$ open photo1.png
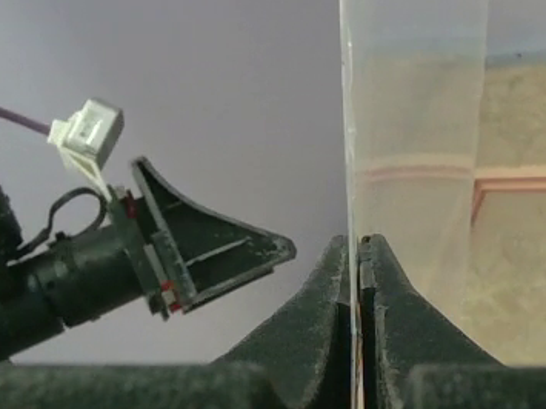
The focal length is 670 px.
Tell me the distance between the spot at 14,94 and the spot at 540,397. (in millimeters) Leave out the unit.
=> 778
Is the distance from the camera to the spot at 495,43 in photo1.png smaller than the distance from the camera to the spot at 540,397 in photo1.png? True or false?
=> False
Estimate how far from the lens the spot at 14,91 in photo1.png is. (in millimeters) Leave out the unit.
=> 745
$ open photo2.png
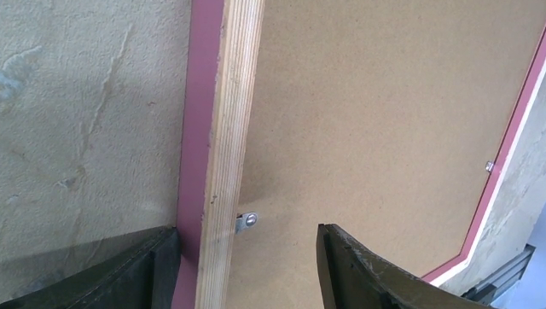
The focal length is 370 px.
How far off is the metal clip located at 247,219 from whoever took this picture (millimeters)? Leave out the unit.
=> 167
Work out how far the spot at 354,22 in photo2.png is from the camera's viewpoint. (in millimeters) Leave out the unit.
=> 171
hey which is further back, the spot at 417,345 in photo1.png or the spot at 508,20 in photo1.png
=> spot at 508,20 in photo1.png
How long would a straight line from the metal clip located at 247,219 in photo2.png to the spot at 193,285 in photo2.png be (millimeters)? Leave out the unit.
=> 37
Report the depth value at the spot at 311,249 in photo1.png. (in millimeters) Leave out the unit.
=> 901
